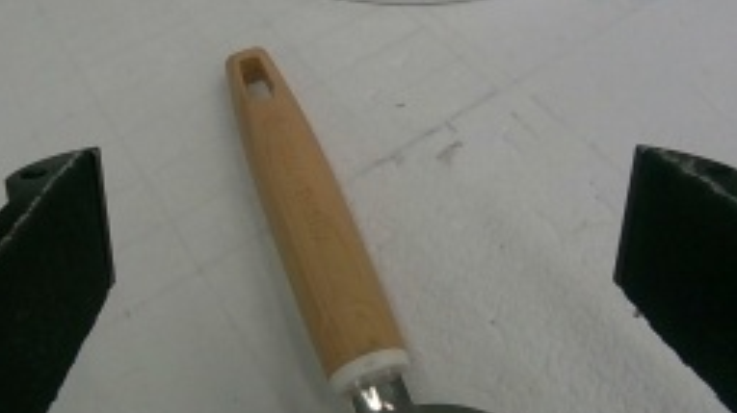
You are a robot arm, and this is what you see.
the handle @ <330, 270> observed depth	16.1 centimeters
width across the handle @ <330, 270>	2.1 centimeters
